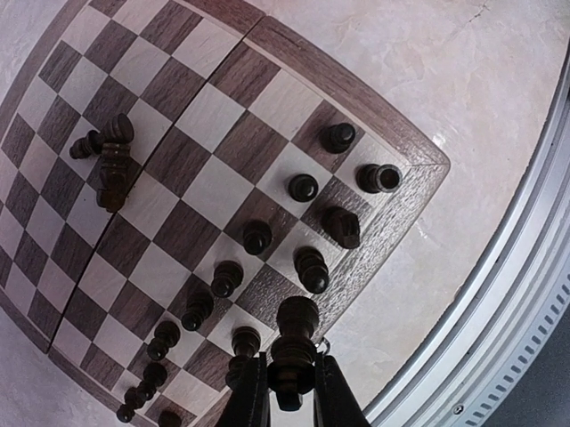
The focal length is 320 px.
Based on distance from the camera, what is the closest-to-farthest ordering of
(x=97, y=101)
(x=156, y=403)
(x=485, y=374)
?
1. (x=97, y=101)
2. (x=156, y=403)
3. (x=485, y=374)

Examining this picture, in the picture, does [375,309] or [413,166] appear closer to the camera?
[413,166]

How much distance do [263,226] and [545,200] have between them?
0.750 feet

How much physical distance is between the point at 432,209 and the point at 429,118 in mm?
62

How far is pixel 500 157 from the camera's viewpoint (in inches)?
7.69

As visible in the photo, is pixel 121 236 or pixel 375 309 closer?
pixel 121 236

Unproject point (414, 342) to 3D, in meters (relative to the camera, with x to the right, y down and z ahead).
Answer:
(0.095, 0.096, 0.207)

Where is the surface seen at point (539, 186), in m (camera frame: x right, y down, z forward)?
(0.205, -0.023, 0.197)

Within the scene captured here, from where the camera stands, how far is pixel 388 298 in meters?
0.203

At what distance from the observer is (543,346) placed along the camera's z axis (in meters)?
0.208

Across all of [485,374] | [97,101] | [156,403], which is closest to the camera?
[97,101]

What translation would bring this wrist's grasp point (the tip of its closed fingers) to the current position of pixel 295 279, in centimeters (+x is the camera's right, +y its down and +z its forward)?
(0.4, -1.4, 8.1)

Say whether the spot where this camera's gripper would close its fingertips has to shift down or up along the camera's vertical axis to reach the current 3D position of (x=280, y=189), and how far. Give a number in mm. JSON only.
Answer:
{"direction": "up", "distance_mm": 64}

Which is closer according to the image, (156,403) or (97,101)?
(97,101)

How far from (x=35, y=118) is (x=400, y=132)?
0.785 feet

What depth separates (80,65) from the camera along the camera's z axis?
15.9 centimetres

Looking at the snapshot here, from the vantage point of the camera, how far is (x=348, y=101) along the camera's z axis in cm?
16.5

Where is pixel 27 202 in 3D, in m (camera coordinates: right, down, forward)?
(-0.180, -0.008, 0.167)

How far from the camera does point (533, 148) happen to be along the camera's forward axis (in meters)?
0.195

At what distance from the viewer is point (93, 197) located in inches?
6.59

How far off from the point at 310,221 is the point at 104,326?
15.1cm

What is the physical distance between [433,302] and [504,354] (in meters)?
0.101

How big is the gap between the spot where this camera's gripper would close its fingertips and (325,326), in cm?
8.9

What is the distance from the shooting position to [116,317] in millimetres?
175

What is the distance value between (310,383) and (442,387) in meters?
0.197

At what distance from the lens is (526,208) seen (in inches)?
7.82

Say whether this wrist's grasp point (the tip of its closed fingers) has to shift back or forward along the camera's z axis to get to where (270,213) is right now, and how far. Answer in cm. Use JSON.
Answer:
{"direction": "forward", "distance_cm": 7.7}
